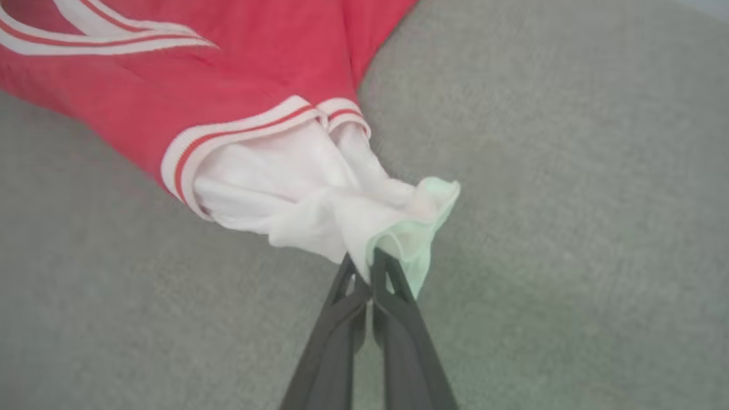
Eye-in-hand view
> Which is nearer to the camera, would you say: point [483, 382] or point [509, 146]?
Point [483, 382]
> Estimate the camera's range to point [167, 290].
6.5 inches
> From the camera's point of view, is point [555, 373] more than 10 inches away? Write 1 for yes and 0 for no.
0
> From the camera's point of view, is point [32, 72] more than 4 inches away? Write 1 for yes and 0 for no.
1
